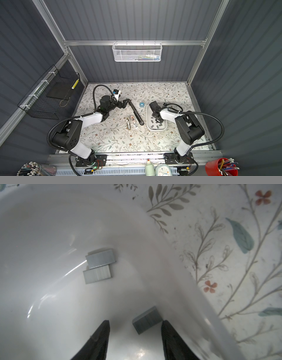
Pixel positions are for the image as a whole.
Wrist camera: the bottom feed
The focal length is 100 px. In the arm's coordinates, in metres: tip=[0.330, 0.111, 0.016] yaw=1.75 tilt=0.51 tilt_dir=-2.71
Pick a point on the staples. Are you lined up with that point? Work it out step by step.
Staples: at (147, 319)
Where the gripper would land: (135, 323)
Error right in the image ≈ 0.012 m
Error up in the image ≈ 0.004 m
Image right, in the arm's axes = (cos(yaw), sin(yaw)) = (cos(1.75), sin(1.75)) = (-0.178, 0.984)
Image up, in the arm's axes = (-sin(yaw), cos(yaw)) = (-0.984, -0.178)
Move = error right × image right + error up × image up = 0.012 × (-0.178, 0.984) + 0.004 × (-0.984, -0.178) = (-0.006, 0.011) m
Goal = tip + move = (0.330, 0.111) + (-0.006, 0.011) = (0.324, 0.122) m
Length of the move = √((-0.006)² + 0.011²) = 0.013 m
Lined up (within 0.02 m)? 0.013 < 0.02, so yes
